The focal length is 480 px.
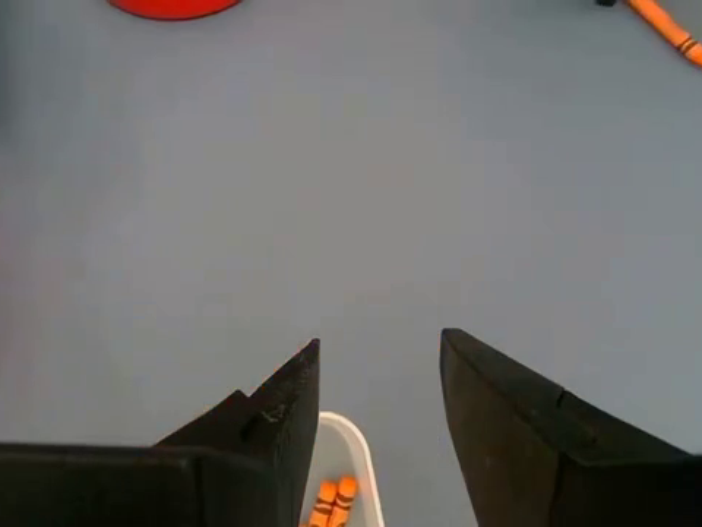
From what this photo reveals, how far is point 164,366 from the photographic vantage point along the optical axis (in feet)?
0.839

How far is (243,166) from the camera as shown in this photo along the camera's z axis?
282 mm

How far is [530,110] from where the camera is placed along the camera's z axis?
0.959 ft

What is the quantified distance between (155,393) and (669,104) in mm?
344

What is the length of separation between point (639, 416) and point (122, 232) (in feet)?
1.000

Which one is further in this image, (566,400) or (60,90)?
(60,90)

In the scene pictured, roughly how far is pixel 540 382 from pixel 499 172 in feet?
0.737

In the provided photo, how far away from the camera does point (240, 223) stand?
0.900ft

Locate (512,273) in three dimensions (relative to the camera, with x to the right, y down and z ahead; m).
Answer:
(0.090, 0.005, 0.271)

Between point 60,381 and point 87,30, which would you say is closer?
point 60,381

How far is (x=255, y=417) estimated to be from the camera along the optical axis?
6.4cm

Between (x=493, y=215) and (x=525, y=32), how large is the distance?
0.124 metres

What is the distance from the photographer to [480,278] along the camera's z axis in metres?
0.270

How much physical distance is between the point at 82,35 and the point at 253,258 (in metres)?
0.191

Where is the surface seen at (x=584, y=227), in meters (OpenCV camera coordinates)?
(0.133, -0.020, 0.277)

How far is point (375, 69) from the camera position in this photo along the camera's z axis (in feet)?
0.974

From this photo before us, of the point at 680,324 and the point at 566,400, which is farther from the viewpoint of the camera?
the point at 680,324

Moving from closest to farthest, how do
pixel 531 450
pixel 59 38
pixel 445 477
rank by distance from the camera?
pixel 531 450, pixel 445 477, pixel 59 38

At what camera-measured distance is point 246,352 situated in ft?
0.849

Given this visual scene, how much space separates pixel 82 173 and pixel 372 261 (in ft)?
0.602

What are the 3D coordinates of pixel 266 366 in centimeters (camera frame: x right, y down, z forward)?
(-4.7, 5.7, 25.7)

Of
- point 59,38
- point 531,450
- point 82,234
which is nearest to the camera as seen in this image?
point 531,450

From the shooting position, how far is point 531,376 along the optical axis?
0.267 feet
